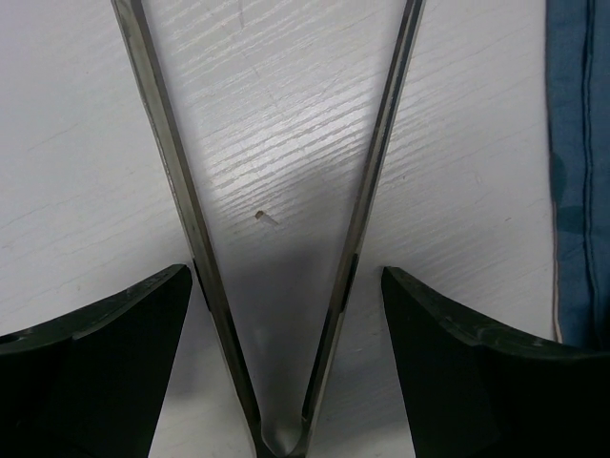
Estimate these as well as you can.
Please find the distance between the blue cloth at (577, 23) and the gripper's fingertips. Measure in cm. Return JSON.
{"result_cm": 14.5}
